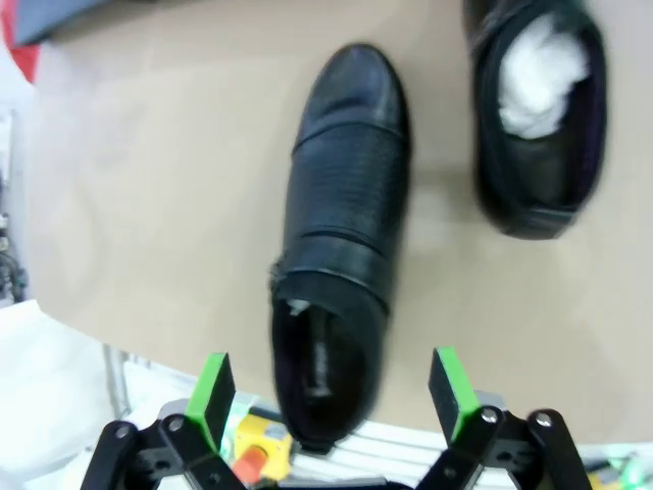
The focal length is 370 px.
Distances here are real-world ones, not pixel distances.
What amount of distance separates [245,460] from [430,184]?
388 millimetres

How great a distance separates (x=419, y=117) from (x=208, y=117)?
0.579 feet

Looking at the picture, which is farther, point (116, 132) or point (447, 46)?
point (116, 132)

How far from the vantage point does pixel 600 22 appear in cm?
19.3

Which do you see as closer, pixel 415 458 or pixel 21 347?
pixel 415 458

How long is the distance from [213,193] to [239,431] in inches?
12.72

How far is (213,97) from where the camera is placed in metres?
0.293

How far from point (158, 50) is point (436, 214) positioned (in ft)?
0.982

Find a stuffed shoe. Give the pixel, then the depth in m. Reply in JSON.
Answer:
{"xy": [542, 121], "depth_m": 0.188}

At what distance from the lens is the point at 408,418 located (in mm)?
292

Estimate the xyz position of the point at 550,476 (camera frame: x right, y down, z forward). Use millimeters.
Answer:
(52, 52, 63)

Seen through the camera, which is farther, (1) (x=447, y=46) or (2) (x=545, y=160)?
(1) (x=447, y=46)

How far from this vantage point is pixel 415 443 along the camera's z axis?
1.437 ft

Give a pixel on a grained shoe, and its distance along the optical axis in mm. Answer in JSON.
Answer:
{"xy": [341, 236], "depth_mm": 203}

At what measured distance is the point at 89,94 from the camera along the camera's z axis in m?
0.334

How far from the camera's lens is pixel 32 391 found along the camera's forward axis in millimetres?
1127

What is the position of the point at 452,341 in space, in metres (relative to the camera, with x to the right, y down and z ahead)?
(0.099, 0.070, 0.272)

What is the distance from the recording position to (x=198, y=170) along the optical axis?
308 millimetres

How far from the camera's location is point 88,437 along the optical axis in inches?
55.43
